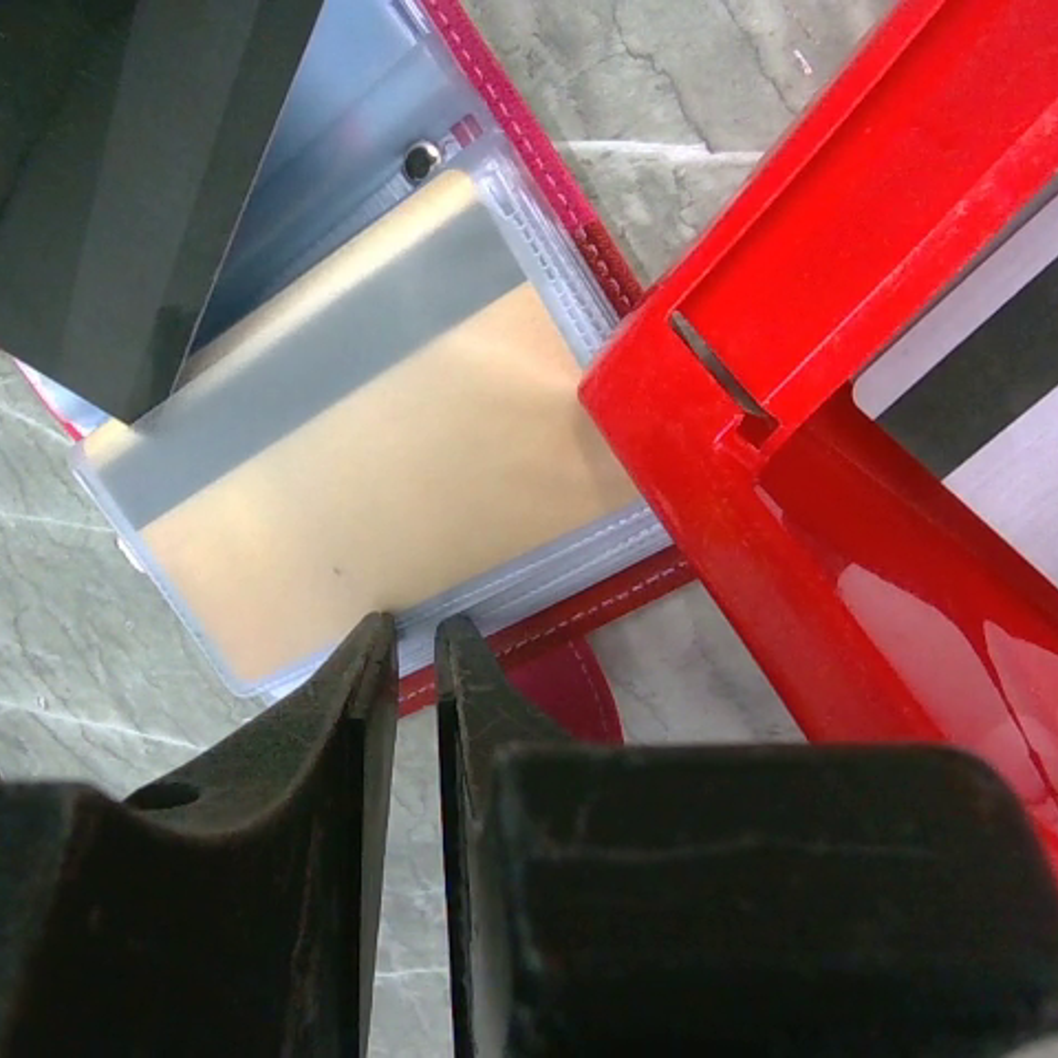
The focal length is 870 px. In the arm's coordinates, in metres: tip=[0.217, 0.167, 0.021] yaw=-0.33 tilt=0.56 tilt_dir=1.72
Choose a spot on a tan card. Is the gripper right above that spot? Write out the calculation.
Tan card: at (391, 463)
Where the gripper would land: (432, 620)
Gap right in the image ≈ -0.005 m
Gap up in the image ≈ 0.029 m
Image right, in the arm's axes = (cos(yaw), sin(yaw)) = (cos(-0.33), sin(-0.33)) = (0.946, -0.324)
Image up, in the arm's axes = (-sin(yaw), cos(yaw)) = (0.324, 0.946)
Move = gap right × image right + gap up × image up = -0.005 × (0.946, -0.324) + 0.029 × (0.324, 0.946) = (0.005, 0.029) m
Goal = tip + move = (0.217, 0.167) + (0.005, 0.029) = (0.222, 0.196) m
Distance to move = √(0.005² + 0.029²) = 0.029 m
Lined up (within 0.02 m)? 0.029 ≥ 0.02, so no
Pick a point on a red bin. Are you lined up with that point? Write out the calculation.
Red bin: at (765, 375)
Where the gripper would land: (432, 620)
Gap right in the image ≈ 0.047 m
Gap up in the image ≈ 0.052 m
Image right, in the arm's axes = (cos(yaw), sin(yaw)) = (cos(-0.33), sin(-0.33)) = (0.946, -0.324)
Image up, in the arm's axes = (-sin(yaw), cos(yaw)) = (0.324, 0.946)
Move = gap right × image right + gap up × image up = 0.047 × (0.946, -0.324) + 0.052 × (0.324, 0.946) = (0.061, 0.034) m
Goal = tip + move = (0.217, 0.167) + (0.061, 0.034) = (0.278, 0.201) m
Distance to move = √(0.061² + 0.034²) = 0.070 m
Lined up (within 0.02 m)? 0.070 ≥ 0.02, so no
